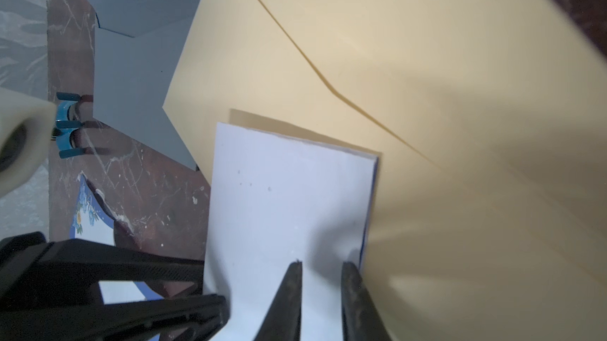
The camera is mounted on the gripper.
shift to point the gripper at the paper at 282,199: left by 1.8 centimetres; up by 1.8 centimetres
axial distance tip to the paper at 282,199: 2.0 centimetres
Vertical direction from the gripper's centerline to the envelope at 391,52 in wrist view: up
side shift to align with the envelope at 391,52: right by 2.4 centimetres
